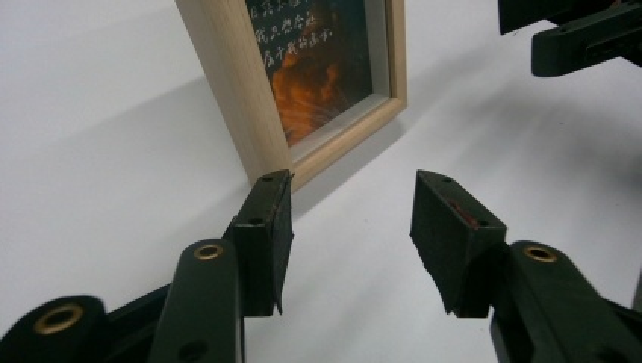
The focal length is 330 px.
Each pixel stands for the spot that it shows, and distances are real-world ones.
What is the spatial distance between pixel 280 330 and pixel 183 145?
0.124 metres

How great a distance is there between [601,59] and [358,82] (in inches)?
4.83

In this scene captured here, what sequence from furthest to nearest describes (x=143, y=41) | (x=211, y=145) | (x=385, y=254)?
(x=143, y=41) → (x=211, y=145) → (x=385, y=254)

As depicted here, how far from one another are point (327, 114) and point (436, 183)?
0.403ft

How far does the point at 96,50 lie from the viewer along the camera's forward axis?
236 mm

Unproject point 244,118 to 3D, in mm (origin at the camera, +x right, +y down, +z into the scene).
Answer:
(-35, -29, 149)

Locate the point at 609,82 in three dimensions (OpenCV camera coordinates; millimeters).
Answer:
(284, -98, 322)

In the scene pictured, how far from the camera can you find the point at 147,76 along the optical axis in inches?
9.06

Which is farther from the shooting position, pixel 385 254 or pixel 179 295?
pixel 385 254

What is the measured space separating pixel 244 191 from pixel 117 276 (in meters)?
0.076

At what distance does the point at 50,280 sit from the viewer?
15.2 cm

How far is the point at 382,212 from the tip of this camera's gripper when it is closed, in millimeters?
93

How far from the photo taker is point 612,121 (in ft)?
0.940

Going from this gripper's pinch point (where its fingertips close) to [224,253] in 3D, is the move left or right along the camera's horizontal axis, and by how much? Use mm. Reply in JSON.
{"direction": "left", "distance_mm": 30}

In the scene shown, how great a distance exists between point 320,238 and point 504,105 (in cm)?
20.4

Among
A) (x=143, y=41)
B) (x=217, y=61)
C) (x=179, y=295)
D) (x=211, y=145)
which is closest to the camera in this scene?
(x=179, y=295)

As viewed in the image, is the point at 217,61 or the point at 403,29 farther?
the point at 403,29

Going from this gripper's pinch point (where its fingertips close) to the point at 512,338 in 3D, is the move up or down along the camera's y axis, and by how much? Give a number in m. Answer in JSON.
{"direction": "down", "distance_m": 0.024}

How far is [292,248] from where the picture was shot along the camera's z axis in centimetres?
17.9

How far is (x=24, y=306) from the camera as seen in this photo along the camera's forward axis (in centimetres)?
14.5

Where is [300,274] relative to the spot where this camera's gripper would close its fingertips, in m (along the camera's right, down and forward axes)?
(-0.020, 0.041, 0.059)

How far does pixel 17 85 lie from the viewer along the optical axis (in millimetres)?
208

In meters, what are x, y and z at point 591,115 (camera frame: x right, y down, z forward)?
(0.238, -0.058, 0.288)

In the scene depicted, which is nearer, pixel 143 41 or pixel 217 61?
pixel 217 61

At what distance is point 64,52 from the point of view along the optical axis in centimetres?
23.0

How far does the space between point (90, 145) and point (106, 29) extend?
0.114 meters

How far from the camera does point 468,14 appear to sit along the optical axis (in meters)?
0.354
